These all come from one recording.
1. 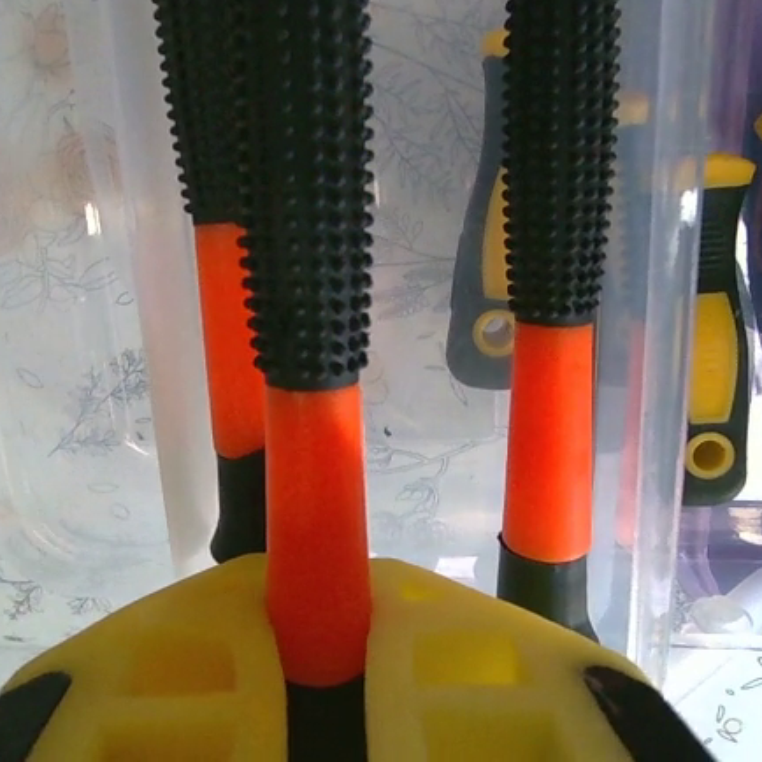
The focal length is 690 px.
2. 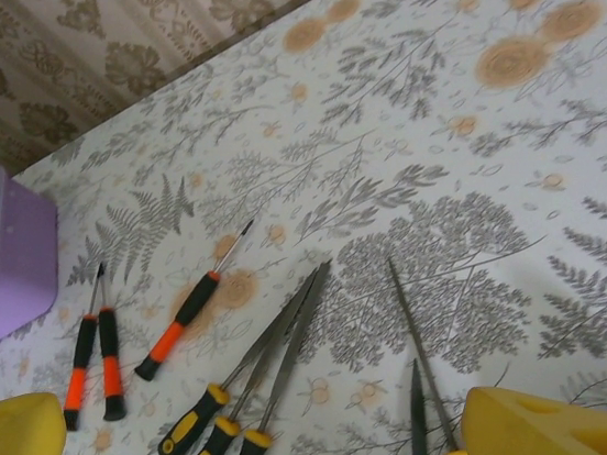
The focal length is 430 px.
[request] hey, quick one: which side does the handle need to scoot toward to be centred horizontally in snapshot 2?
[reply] right
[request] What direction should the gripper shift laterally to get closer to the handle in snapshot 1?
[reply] right
